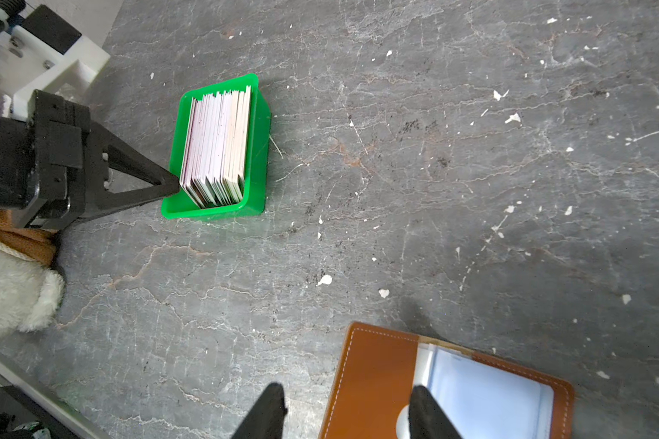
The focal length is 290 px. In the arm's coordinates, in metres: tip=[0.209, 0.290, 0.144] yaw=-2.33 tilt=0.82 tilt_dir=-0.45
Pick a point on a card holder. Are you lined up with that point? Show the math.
Card holder: pixel (376, 399)
Going straight down, the gripper lands at: (395, 362)
Gap right in the image ≈ -0.013 m
Gap up in the image ≈ -0.021 m
Image right, in the arm's axes = (cos(yaw), sin(yaw)) = (cos(-2.33), sin(-2.33)) = (-0.688, -0.725)
Image up, in the arm's axes = (-sin(yaw), cos(yaw)) = (0.725, -0.688)
Move = gap right · image right + gap up · image up = -0.013 · (-0.688, -0.725) + (-0.021) · (0.725, -0.688) = (-0.006, 0.024) m
New position = tip + move = (0.209, 0.290) + (-0.006, 0.024) = (0.203, 0.314) m
Length of the move = √((-0.006)² + 0.024²) = 0.025 m
Lined up (within 0.02 m)? 0.025 ≥ 0.02, so no
